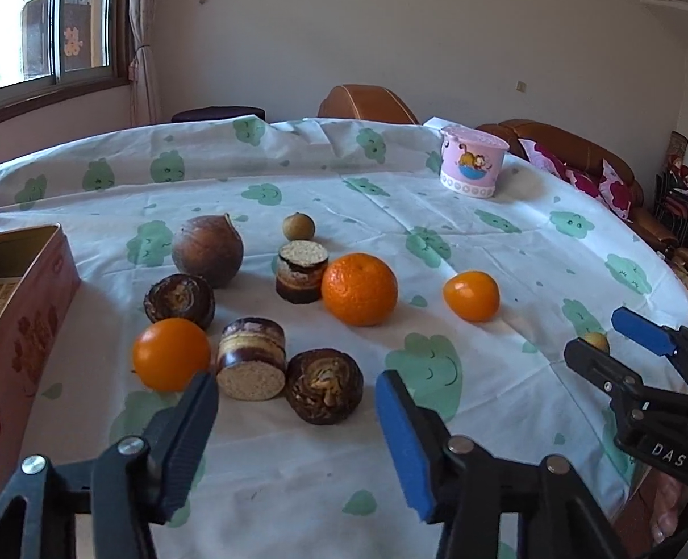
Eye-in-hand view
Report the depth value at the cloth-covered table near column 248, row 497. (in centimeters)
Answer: Approximately 11.4 centimeters
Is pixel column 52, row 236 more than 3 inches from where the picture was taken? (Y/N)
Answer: Y
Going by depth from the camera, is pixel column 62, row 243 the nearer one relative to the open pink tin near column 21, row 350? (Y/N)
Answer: N
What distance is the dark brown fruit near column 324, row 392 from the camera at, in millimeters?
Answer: Approximately 143 millimeters
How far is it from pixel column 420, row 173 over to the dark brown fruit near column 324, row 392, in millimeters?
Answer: Approximately 435 millimeters
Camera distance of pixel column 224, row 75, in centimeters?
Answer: Approximately 207.3 centimeters
